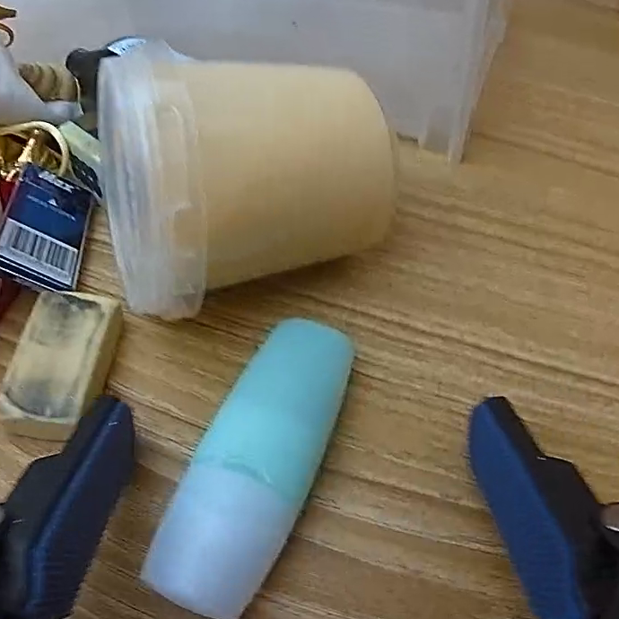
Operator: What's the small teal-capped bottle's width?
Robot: About 0.9in.
